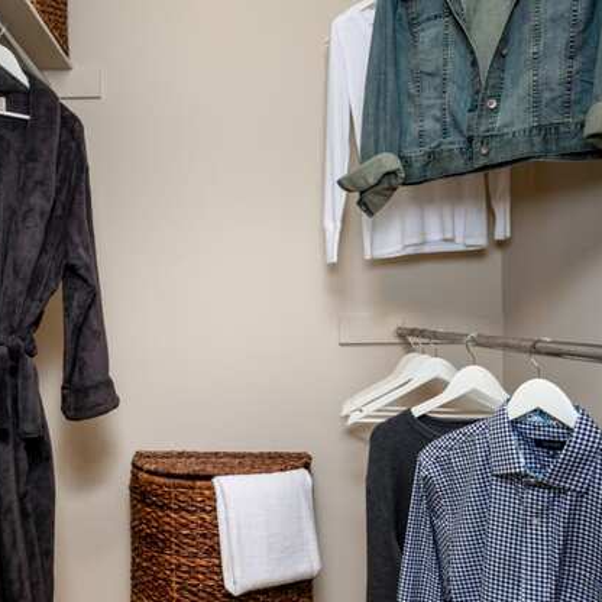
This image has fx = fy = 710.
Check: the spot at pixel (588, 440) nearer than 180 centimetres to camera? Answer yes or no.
yes
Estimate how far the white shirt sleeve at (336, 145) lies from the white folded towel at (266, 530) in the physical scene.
92 centimetres
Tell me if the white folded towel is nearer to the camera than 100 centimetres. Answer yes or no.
no
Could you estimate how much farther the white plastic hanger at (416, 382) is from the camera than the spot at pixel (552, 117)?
22 centimetres
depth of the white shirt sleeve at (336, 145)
171 centimetres
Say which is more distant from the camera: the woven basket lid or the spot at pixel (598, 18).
the woven basket lid
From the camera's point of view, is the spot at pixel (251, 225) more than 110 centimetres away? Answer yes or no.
yes
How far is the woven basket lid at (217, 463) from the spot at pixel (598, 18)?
122 centimetres
